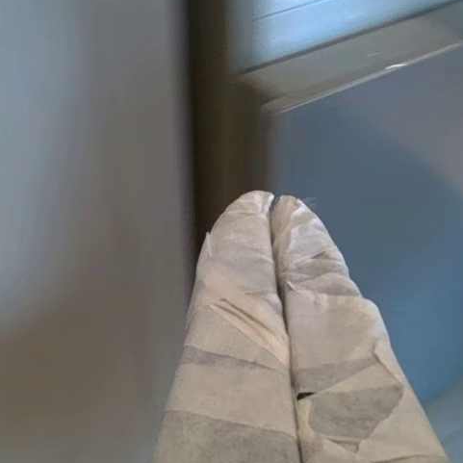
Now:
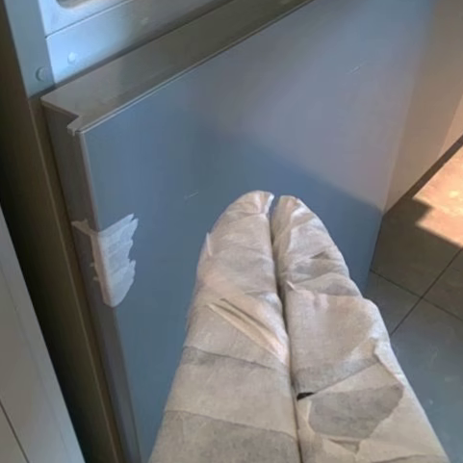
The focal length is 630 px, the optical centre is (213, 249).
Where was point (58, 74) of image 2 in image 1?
[259, 57]
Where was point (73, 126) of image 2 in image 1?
[268, 107]
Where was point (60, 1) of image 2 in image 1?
out of view
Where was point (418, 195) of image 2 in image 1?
out of view
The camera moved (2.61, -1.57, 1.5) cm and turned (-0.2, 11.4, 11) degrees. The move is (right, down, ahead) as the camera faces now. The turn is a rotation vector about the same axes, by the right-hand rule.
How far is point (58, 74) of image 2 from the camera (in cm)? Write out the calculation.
Same point in image 1: (259, 57)
Lens distortion: small
Without the rotation = (259, 57) rotated by (0.2, -11.4, -11) degrees = (96, 59)
Disparity in x = 96 - 58 = 38 px
Pixels from centre = 96 - 213 = -117 px
Depth = (focal length × move right - pixels from centre × move ahead) / disparity = (630 × 2.61 - (-117) × 1.5) / 38 = (1644.3 - (-175.5)) / 38 = 1819.8 / 38 = 47.9 cm
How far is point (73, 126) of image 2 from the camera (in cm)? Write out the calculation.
Same point in image 1: (268, 107)
Lens distortion: small
Without the rotation = (268, 107) rotated by (0.2, -11.4, -11) degrees = (114, 108)
Disparity in x = 114 - 73 = 41 px
Pixels from centre = 114 - 213 = -99 px
Depth = (focal length × move right - pixels from centre × move ahead) / disparity = (630 × 2.61 - (-99) × 1.5) / 41 = (1644.3 - (-148.5)) / 41 = 1792.8 / 41 = 43.7 cm
